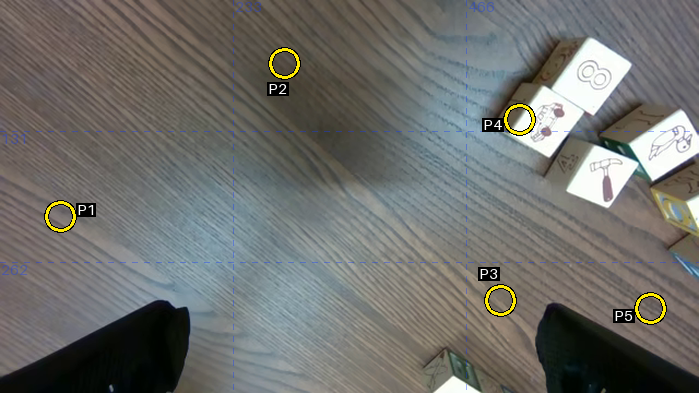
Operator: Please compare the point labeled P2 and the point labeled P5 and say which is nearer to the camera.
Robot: the point labeled P2
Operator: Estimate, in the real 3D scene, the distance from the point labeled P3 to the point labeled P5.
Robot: 11.6 centimeters
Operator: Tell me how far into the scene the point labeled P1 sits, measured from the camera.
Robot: 26.2 centimeters
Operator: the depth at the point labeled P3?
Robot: 27.3 centimeters
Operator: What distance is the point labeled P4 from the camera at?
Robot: 19.8 centimeters
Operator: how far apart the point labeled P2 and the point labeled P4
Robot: 14.3 centimeters
